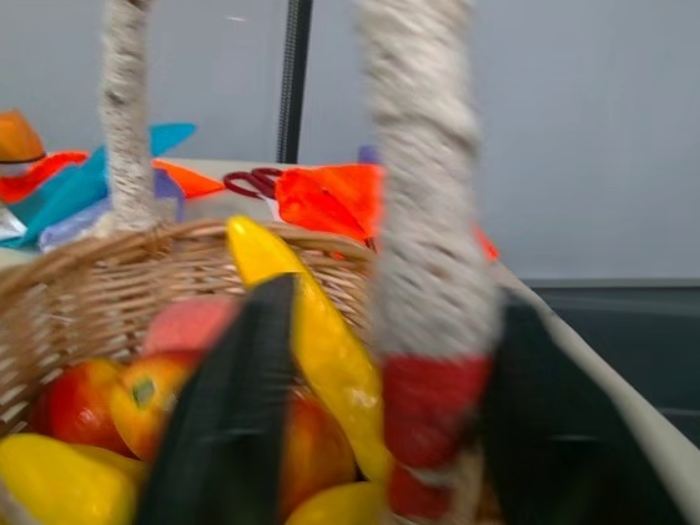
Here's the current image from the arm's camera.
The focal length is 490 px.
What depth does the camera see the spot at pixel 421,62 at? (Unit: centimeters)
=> Roughly 6.8 cm.
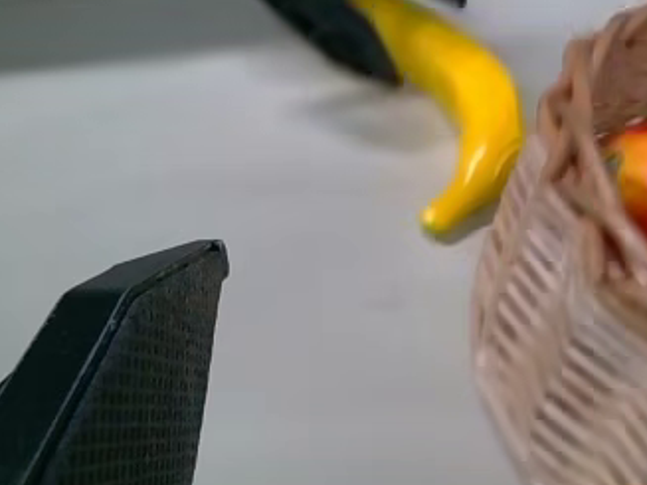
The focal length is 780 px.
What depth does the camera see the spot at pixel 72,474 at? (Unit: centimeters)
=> Roughly 6.4 cm.
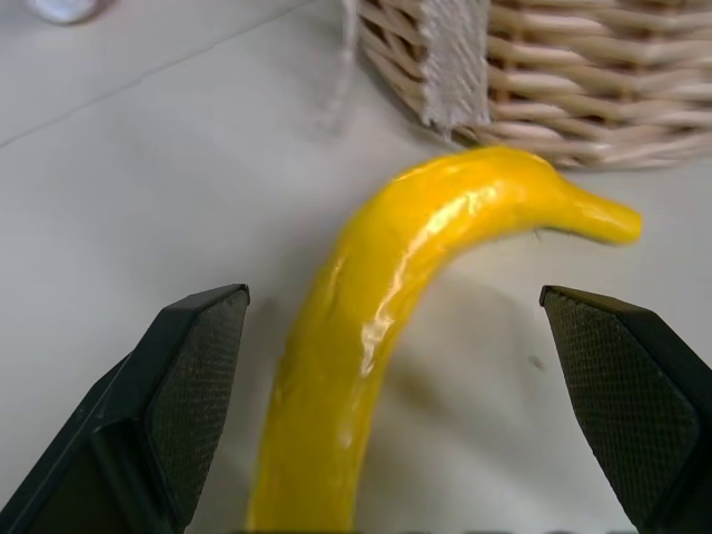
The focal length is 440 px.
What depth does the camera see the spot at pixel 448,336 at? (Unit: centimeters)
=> Roughly 12.4 cm.
